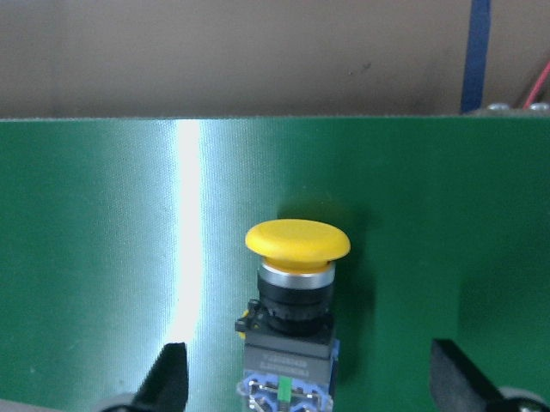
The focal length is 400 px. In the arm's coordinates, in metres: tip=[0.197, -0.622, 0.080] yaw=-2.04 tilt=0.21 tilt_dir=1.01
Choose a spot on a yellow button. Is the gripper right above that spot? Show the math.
Yellow button: at (293, 245)
Going straight down, the gripper lands at: (306, 349)
Offset right in the picture ~ -0.002 m
Offset up in the picture ~ 0.045 m
Picture right, in the arm's axes = (cos(yaw), sin(yaw)) = (cos(-2.04), sin(-2.04)) = (-0.452, -0.892)
Picture up, in the arm's axes = (-sin(yaw), cos(yaw)) = (0.892, -0.452)
Move = offset right * picture right + offset up * picture up = -0.002 * (-0.452, -0.892) + 0.045 * (0.892, -0.452) = (0.041, -0.019) m
New position = tip + move = (0.197, -0.622) + (0.041, -0.019) = (0.238, -0.641) m
Distance to move = sqrt(0.041**2 + (-0.019)**2) = 0.045 m
Lined up (within 0.02 m)? 0.045 >= 0.02, so no
